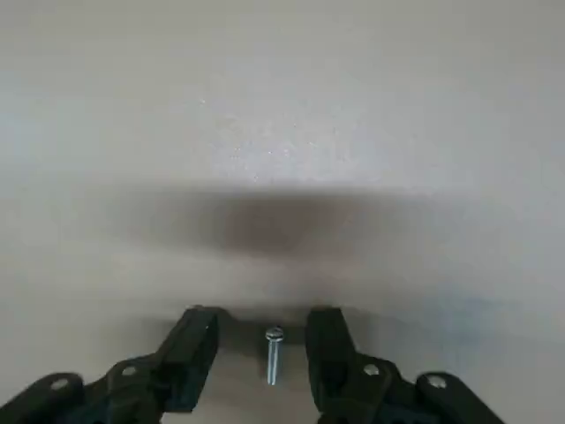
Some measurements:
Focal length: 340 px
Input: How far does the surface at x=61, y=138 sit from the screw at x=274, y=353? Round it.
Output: About 0.14 metres apart.
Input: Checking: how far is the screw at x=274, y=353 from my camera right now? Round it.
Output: I'd estimate 0.16 metres.
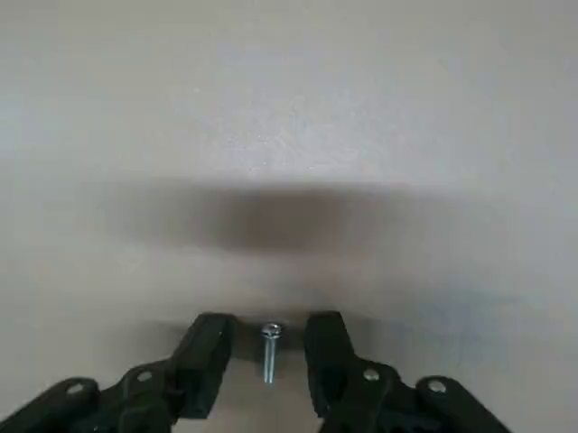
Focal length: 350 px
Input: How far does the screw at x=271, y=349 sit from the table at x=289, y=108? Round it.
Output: About 0.11 metres apart.
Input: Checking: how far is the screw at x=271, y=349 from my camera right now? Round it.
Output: I'd estimate 0.16 metres.
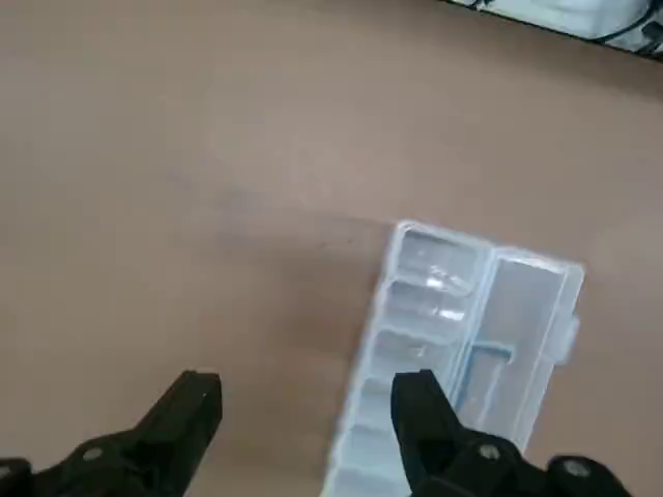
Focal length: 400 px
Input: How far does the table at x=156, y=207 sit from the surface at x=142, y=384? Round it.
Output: About 0.24 metres apart.
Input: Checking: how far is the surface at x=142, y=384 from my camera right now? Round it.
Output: I'd estimate 0.55 metres.
